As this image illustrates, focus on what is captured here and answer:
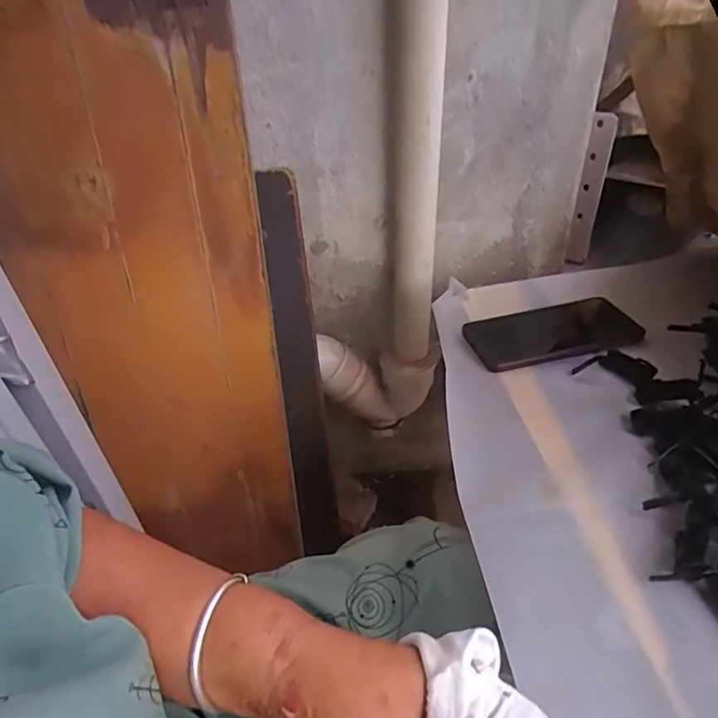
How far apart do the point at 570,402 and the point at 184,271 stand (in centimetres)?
44.1

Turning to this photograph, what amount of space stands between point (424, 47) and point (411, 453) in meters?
0.64

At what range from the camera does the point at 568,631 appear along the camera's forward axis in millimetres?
295

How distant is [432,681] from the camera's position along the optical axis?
219mm

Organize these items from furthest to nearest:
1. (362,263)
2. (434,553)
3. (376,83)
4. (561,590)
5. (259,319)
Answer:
1. (362,263)
2. (259,319)
3. (376,83)
4. (434,553)
5. (561,590)

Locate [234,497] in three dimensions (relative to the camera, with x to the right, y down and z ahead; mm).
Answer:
(-176, 195, 742)

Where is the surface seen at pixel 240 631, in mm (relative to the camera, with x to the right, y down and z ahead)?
(-54, 125, 241)

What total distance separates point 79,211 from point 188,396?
10.30 inches

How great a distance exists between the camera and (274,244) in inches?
28.68

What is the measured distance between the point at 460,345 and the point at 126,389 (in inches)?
17.97

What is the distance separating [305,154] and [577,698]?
56.6 centimetres

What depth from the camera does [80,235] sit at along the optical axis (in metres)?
0.60

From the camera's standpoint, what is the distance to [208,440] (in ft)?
2.35

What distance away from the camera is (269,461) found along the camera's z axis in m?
0.72

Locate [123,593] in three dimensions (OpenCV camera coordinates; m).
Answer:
(-0.120, 0.119, 0.268)

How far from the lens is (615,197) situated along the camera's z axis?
2.349 feet

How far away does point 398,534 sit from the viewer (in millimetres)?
458

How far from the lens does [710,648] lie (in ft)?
0.96

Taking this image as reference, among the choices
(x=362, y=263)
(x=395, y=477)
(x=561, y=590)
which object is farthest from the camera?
(x=395, y=477)

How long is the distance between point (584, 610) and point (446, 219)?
0.49m

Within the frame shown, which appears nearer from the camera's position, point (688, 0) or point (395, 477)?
point (688, 0)

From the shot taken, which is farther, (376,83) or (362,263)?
(362,263)
